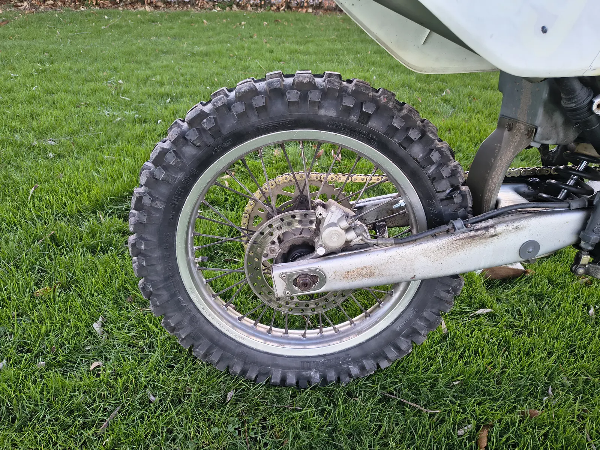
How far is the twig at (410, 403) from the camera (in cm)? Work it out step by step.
Edges: (380, 392), (439, 412)
Physical size ≈ 13.6 cm
Size in the image = √((439 − 380)² + (412 − 392)²) = 62 px
Focal length ≈ 420 px
Distance = focal length × physical size ÷ size in the image = 420 × 13.6 ÷ 62 = 92.1 cm
